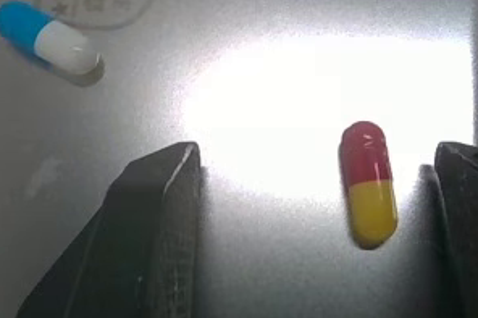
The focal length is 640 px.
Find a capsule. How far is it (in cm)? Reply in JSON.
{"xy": [362, 150], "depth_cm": 10.6}
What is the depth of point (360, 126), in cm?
10.9
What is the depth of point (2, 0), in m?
0.122
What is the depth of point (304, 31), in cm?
11.7
